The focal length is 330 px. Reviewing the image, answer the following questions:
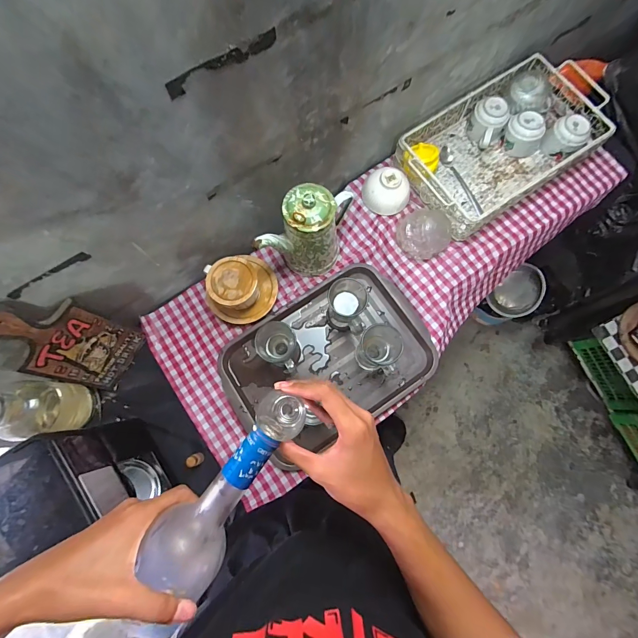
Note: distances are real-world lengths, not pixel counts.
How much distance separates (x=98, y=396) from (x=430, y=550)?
711 mm

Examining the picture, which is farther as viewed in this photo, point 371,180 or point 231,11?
point 371,180

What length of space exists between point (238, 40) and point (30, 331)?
0.515 m

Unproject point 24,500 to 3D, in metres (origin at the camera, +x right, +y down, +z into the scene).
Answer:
(-0.387, 0.238, 0.438)

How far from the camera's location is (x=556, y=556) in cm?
134.0

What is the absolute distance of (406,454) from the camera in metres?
1.388

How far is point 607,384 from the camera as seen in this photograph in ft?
4.192

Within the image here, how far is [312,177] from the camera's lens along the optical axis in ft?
2.327

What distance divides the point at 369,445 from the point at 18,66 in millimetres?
458

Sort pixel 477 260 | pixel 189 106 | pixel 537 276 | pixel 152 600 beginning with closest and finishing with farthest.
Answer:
pixel 152 600
pixel 189 106
pixel 477 260
pixel 537 276

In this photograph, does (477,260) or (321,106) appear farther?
(477,260)

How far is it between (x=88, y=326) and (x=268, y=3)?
0.574m

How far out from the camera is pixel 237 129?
19.44 inches

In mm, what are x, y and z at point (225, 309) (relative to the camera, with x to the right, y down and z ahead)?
(-205, -20, 728)

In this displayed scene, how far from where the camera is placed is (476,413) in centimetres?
142.1

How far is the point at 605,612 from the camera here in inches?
51.40

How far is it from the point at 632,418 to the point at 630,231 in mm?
769

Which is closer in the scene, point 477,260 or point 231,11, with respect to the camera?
point 231,11

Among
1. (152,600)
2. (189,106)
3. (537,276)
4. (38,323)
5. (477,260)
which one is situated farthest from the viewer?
(537,276)

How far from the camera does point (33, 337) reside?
0.533 metres

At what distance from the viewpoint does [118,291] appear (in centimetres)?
66.9

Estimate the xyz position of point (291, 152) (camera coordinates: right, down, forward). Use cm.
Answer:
(-5.1, -30.3, 60.5)

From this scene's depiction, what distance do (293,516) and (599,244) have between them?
1.097 m
